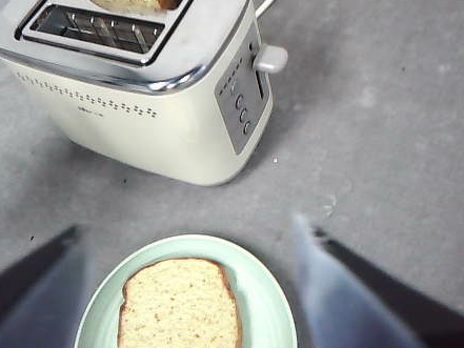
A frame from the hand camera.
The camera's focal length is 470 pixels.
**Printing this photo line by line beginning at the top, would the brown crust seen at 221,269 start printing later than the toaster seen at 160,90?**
yes

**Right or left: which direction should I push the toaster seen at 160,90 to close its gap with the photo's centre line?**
right

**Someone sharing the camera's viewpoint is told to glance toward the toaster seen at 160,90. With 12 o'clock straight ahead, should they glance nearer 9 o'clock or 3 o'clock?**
9 o'clock

